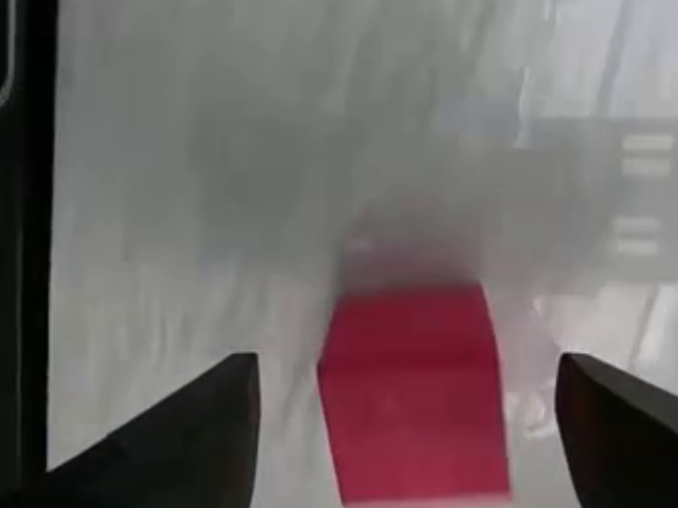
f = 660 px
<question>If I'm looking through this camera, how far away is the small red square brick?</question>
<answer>10.8 centimetres</answer>
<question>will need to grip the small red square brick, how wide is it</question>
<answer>2.9 centimetres</answer>
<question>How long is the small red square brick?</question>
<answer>4.2 centimetres</answer>
